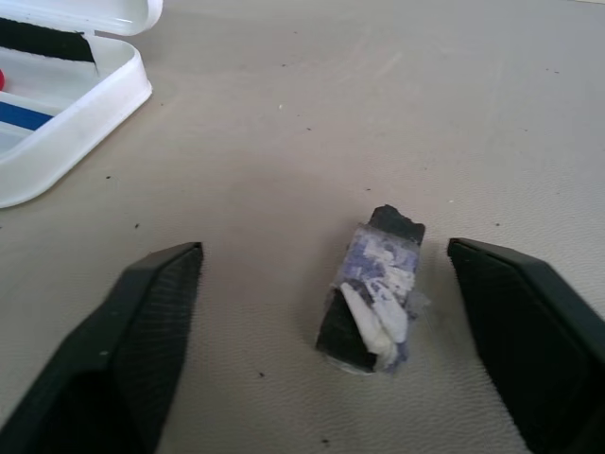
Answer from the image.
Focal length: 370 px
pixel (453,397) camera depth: 8 cm
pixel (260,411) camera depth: 8 cm
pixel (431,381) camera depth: 8 cm
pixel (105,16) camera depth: 15 cm
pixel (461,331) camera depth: 9 cm
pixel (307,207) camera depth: 12 cm
